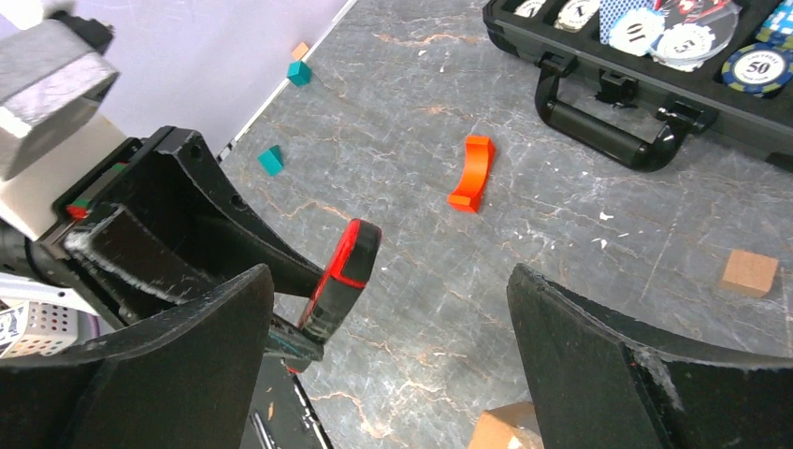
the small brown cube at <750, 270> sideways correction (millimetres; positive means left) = -250
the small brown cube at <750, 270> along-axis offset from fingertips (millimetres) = 71
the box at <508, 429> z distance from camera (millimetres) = 233
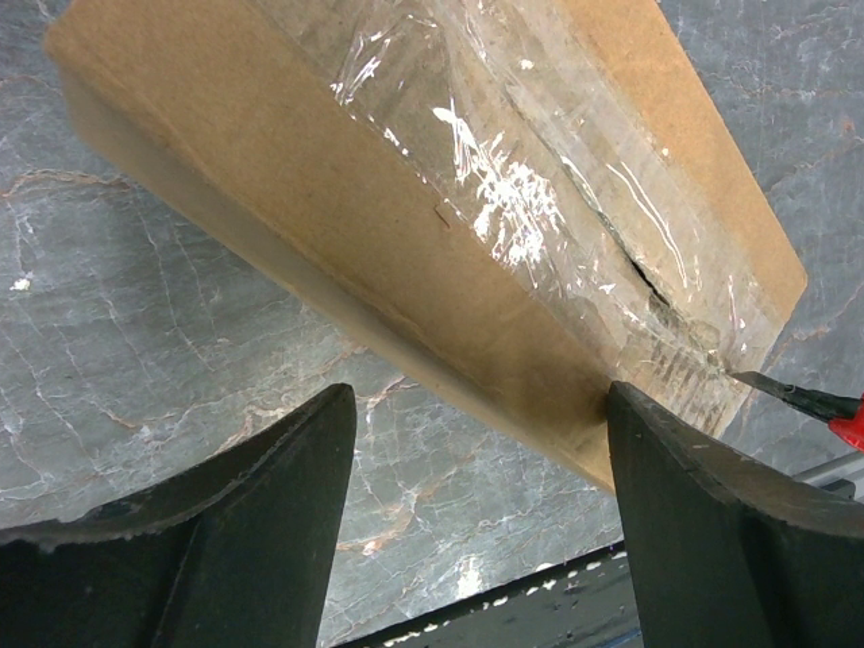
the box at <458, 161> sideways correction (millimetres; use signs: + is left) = 3
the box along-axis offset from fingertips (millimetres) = 12
